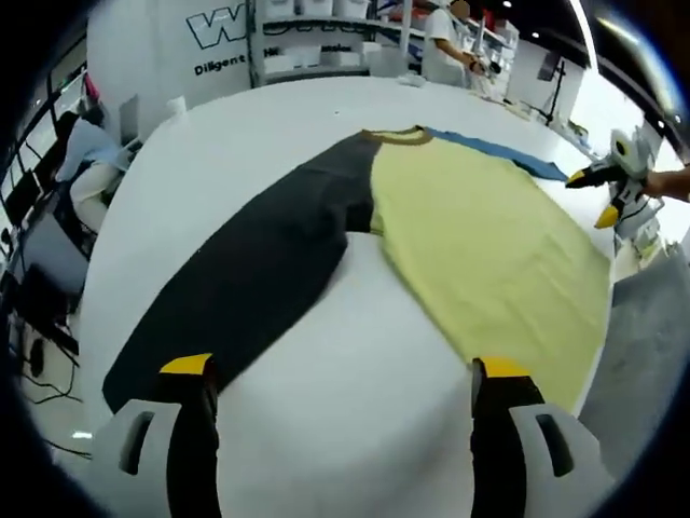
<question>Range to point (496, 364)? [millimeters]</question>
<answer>around 81 millimeters</answer>
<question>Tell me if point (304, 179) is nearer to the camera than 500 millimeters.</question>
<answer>yes</answer>
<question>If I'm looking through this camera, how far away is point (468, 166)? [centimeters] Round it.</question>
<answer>around 29 centimeters</answer>
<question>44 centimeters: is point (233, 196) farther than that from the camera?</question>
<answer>no</answer>
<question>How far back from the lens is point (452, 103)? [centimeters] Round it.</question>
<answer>around 63 centimeters</answer>
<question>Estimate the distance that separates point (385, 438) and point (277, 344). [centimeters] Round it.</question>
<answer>around 9 centimeters</answer>
